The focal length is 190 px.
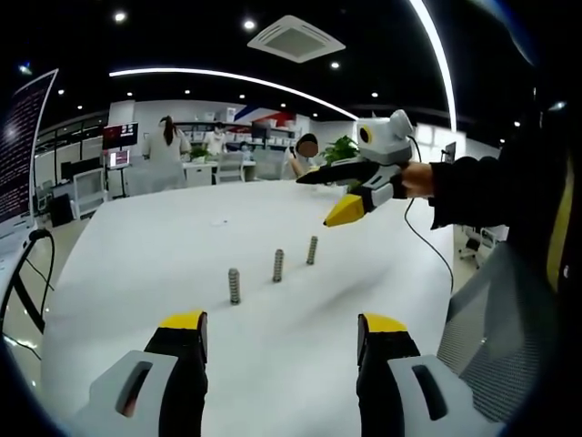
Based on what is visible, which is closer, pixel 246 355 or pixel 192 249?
pixel 246 355

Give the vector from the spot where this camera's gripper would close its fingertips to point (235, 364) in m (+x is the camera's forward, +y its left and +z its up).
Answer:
(0.050, 0.059, -0.092)

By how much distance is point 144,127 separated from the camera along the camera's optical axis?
139.19 inches

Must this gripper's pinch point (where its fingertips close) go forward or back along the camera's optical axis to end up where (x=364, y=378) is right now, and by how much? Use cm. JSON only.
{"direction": "back", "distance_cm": 5.6}

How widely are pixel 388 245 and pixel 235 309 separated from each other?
1.438 ft

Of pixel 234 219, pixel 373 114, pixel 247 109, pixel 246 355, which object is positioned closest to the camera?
pixel 246 355

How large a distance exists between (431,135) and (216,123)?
5.748 meters

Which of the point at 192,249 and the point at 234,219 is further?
the point at 234,219

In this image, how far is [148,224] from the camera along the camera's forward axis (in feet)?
1.575

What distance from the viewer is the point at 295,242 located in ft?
1.523

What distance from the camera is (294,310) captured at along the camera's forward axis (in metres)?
0.258

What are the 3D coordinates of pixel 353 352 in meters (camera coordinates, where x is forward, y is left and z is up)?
(0.189, -0.082, -0.154)

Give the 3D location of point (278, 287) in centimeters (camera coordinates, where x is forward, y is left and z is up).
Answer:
(30.5, 1.2, -9.9)

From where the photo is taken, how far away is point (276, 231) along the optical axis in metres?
0.520

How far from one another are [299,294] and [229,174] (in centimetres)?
296.7

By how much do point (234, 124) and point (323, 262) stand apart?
545.1 centimetres

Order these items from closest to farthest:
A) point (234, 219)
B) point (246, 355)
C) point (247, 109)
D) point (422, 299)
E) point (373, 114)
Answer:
point (246, 355) → point (422, 299) → point (234, 219) → point (373, 114) → point (247, 109)

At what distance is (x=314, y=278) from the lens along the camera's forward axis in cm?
33.6

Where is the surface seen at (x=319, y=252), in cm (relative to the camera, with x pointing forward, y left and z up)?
(42.9, -7.5, -5.8)

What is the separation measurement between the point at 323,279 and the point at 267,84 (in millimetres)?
4354

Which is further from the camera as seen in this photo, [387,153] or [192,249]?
[192,249]

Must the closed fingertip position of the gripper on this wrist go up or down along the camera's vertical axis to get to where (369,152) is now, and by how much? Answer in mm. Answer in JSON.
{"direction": "up", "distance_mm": 168}

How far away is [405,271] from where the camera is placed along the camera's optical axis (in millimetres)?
364

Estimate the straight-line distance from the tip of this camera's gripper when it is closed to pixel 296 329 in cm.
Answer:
13.3

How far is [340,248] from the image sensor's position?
17.80 inches

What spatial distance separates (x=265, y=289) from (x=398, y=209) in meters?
0.923

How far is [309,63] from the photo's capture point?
2.825 m
